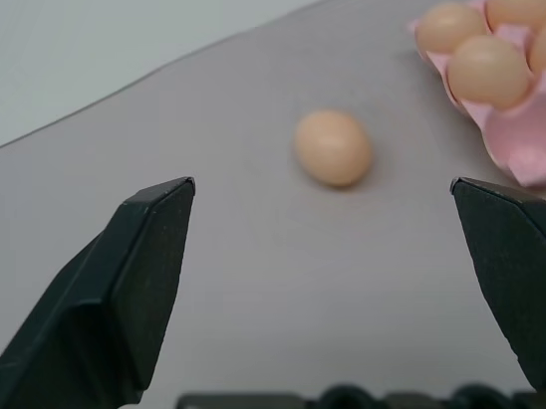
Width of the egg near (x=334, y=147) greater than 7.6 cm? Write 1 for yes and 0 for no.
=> 0
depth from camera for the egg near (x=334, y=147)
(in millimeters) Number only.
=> 206
